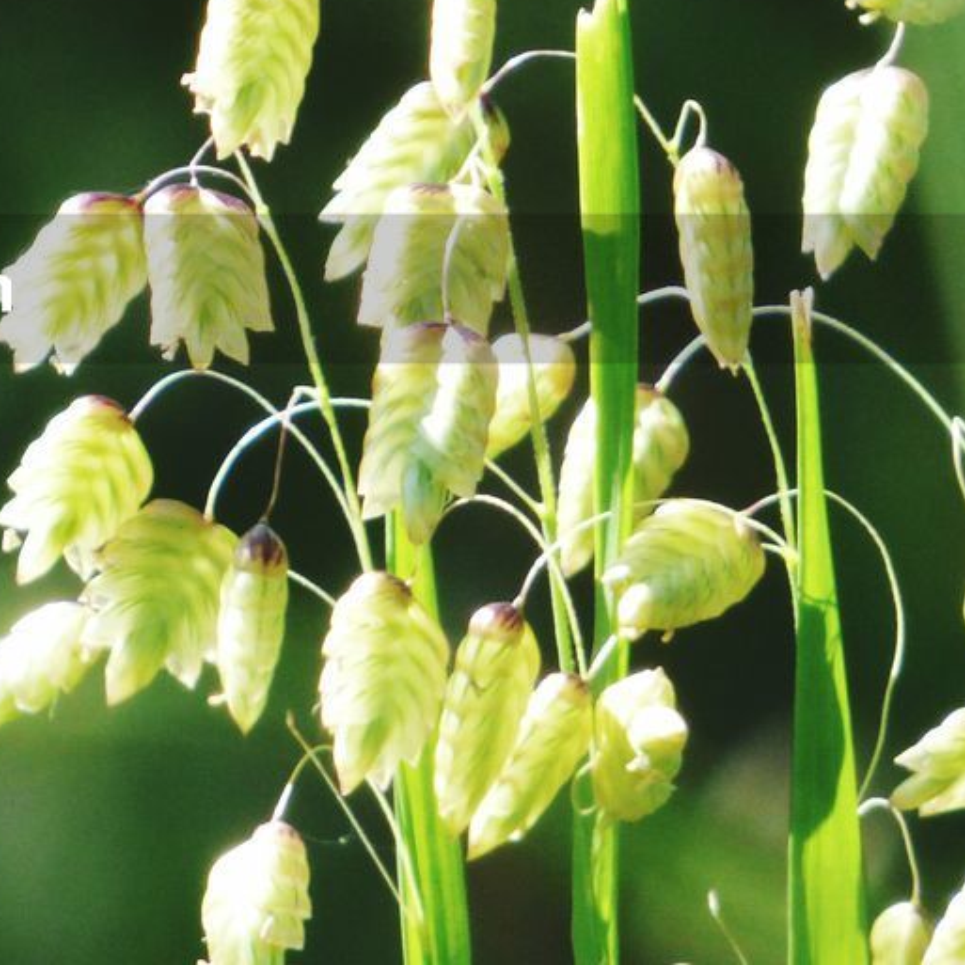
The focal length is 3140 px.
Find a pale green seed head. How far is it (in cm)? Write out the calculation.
Pixel: (380, 680)
Edge pixels: (373, 783), (388, 576)
Size in the image = √((388 - 373)² + (783 - 576)²) = 208 px
Physical size ≈ 1.4 cm
Distance = focal length × physical size / size in the image = 3140 × 1.4 / 208 = 21.1 cm
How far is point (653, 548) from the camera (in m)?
0.207
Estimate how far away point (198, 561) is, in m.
0.216
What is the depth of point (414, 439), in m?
0.202
